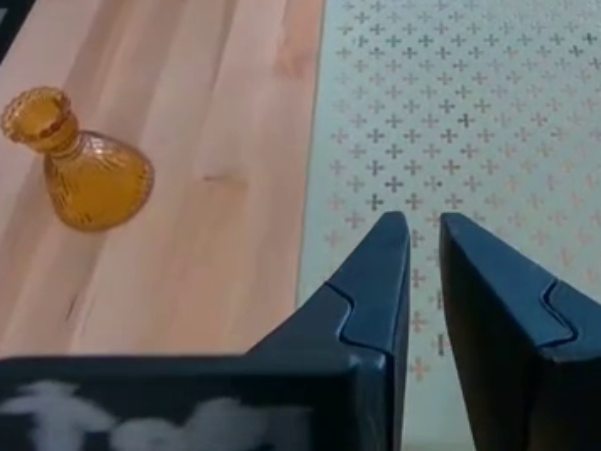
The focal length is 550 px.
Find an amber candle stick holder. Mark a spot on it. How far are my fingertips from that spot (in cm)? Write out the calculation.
Where the fingertips would meet: pixel (436, 245), depth ≈ 10.9 cm
Amber candle stick holder: pixel (98, 171), depth ≈ 35.6 cm
Forward = object depth - fingertip depth = 35.6 - 10.9 = 24.7 cm
Right of the fingertips ≈ -19.5 cm
Down from the fingertips ≈ -0.5 cm
Total distance = √(forward² + right² + down²) = √(24.7² + (-19.5)² + (-0.5)²) = 31.5 cm
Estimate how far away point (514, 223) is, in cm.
21.6
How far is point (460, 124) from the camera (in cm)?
24.3
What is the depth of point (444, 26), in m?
0.276
